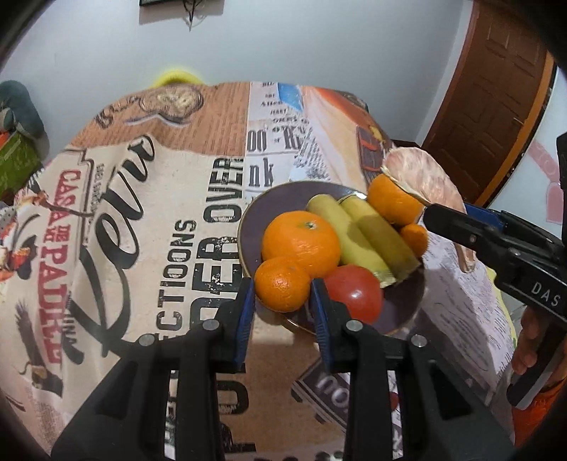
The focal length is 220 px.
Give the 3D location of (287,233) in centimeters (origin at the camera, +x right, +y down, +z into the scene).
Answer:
(0.3, 0.3, 15.7)

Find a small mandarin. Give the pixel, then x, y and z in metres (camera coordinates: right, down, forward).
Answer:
(415, 238), at (0.131, 0.009, 0.190)

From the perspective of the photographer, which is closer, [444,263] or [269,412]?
[269,412]

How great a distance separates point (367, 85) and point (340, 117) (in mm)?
1217

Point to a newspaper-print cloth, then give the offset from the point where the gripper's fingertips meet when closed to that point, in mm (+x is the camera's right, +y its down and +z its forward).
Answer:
[142, 213], offset (-152, -51, 67)

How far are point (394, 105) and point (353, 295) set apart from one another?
1828 mm

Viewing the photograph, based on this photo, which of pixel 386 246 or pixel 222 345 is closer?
pixel 222 345

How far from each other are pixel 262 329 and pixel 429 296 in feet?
0.586

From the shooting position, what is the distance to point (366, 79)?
1.145 meters

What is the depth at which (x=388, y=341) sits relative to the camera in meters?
0.069

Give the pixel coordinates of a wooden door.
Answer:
(496,89)

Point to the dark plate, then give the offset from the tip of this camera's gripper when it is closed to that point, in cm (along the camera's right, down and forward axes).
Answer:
(255,216), offset (-2.7, -4.6, 7.4)

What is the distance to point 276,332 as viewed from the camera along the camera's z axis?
0.151 metres

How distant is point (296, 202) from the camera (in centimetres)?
23.7

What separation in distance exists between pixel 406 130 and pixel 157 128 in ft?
6.772

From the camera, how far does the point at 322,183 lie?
10.42 inches

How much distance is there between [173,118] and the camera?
294 millimetres

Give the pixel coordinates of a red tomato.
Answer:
[354,293]

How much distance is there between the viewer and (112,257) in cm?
15.5

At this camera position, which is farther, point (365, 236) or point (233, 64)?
point (233, 64)

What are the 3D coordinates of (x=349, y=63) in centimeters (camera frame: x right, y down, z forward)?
(40.4, -102.3, 102.2)

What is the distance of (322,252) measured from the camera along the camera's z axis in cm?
15.6

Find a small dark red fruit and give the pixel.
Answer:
[394,401]
